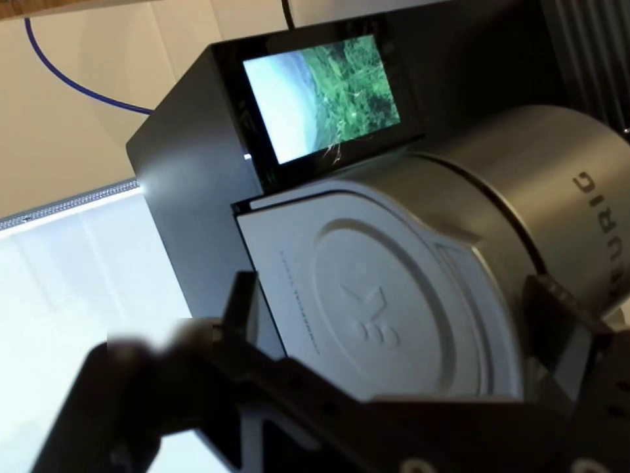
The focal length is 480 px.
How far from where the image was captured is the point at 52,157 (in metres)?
0.75

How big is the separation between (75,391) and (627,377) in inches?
4.24

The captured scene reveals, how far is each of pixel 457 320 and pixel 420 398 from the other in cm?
7.9

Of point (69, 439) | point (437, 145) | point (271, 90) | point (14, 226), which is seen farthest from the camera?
point (14, 226)

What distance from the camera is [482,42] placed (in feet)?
1.16

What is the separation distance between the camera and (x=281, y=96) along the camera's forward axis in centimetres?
26.0

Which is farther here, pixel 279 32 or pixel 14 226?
pixel 14 226

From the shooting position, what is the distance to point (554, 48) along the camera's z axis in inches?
15.67

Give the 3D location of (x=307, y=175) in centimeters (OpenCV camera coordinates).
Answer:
(-0.4, -3.4, 26.5)

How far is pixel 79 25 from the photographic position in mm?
765

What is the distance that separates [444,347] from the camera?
181 mm

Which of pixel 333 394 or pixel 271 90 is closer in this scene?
pixel 333 394

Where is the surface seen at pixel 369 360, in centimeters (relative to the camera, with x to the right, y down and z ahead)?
(2.5, 5.8, 22.4)

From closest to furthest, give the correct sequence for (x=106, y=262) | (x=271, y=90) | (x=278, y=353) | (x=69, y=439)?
1. (x=69, y=439)
2. (x=271, y=90)
3. (x=278, y=353)
4. (x=106, y=262)

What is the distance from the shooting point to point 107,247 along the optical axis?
84.1 cm

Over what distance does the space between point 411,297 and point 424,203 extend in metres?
0.04

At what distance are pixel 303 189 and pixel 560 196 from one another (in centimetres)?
10.4

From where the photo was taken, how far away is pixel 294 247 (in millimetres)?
243

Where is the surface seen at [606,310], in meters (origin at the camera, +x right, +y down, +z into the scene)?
(0.122, 0.031, 0.207)

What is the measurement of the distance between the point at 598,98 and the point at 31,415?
2.995 ft

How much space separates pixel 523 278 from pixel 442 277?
0.089 feet

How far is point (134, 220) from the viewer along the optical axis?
86.3cm

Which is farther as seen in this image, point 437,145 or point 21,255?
point 21,255
